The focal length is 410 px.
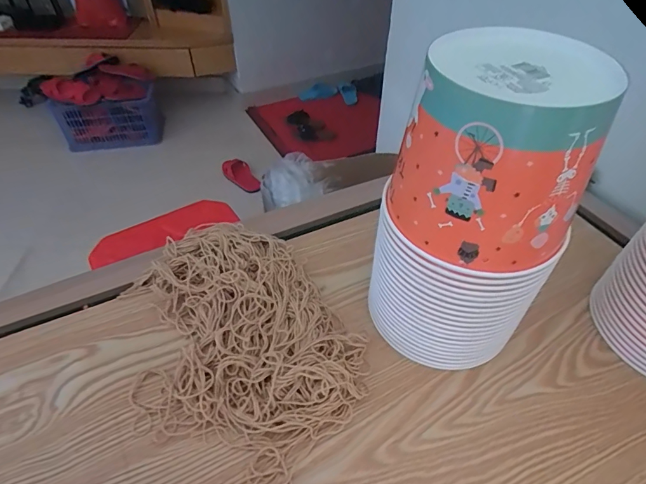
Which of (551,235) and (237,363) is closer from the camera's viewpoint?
(551,235)

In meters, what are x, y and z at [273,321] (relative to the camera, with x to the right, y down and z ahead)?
(-0.052, 0.084, 0.437)

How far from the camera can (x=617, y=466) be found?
0.366 metres

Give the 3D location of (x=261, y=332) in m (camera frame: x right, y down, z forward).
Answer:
(-0.064, 0.094, 0.429)

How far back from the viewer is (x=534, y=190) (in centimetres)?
27.3

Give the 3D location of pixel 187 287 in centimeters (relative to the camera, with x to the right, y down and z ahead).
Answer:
(-15.2, 5.1, 46.4)

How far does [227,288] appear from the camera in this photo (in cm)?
44.6

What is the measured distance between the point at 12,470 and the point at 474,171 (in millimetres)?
462

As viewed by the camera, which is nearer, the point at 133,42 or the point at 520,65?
the point at 520,65

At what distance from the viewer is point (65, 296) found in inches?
19.79

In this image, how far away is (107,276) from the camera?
52.9cm

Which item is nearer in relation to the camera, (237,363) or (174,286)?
(237,363)

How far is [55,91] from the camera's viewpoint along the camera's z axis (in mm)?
2141

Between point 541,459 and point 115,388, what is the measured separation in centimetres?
41.1

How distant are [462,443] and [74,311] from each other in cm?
44.8

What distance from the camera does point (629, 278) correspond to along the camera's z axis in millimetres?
440

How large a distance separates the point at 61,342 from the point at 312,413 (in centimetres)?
29.2

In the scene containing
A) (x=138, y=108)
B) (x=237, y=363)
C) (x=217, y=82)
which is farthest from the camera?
(x=217, y=82)

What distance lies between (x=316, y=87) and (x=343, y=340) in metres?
2.208

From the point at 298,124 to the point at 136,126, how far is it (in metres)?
0.816

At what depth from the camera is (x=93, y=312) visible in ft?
1.599

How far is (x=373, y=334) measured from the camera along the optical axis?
46.0 centimetres

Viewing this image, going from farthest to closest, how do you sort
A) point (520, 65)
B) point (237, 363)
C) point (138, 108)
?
point (138, 108)
point (237, 363)
point (520, 65)
